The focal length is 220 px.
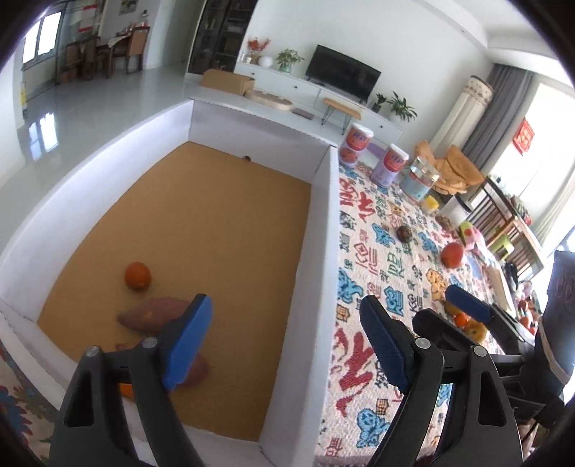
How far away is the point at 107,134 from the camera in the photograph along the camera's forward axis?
3.858 feet

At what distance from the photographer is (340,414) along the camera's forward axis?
191 millimetres

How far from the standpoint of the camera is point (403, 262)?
0.398 meters

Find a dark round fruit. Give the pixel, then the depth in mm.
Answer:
[405,234], 432 mm

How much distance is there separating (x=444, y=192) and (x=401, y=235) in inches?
72.02

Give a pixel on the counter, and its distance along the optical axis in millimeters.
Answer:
(363, 395), 212 millimeters

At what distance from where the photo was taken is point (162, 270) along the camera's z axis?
0.756 feet

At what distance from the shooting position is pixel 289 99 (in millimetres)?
2464

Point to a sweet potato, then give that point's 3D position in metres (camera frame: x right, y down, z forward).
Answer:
(151, 313), at (-0.121, 0.069, 0.168)

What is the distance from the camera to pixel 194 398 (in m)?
0.158

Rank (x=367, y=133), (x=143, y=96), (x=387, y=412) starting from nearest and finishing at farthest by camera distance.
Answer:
(x=387, y=412), (x=367, y=133), (x=143, y=96)

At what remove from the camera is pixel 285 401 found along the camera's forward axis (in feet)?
0.478

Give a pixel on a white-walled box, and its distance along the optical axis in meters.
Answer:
(325, 230), 0.228 meters

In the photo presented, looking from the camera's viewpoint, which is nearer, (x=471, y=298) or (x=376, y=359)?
(x=471, y=298)

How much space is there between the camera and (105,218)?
0.238 metres

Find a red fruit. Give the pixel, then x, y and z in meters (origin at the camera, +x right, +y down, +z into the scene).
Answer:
(453, 254), at (0.407, 0.040, 0.421)

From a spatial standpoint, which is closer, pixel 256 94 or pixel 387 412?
pixel 387 412

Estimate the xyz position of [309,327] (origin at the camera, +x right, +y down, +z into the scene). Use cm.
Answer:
(2.1, 7.2, 16.8)

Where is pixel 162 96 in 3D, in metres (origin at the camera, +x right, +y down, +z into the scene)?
(-1.346, -1.571, 1.814)

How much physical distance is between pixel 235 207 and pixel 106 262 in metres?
0.204

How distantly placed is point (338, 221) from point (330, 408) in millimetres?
219

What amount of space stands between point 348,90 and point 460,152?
5.211 feet
